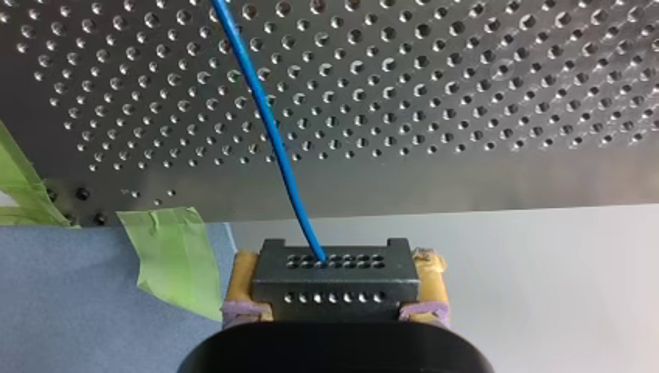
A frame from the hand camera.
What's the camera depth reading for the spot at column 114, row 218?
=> 40.0 centimeters
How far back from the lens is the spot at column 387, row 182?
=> 36.4 centimeters
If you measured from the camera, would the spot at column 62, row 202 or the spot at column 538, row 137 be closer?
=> the spot at column 538, row 137
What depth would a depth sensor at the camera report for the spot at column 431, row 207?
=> 38.2 centimeters
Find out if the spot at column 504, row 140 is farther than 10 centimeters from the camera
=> yes
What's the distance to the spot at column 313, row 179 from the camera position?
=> 36.4 centimeters
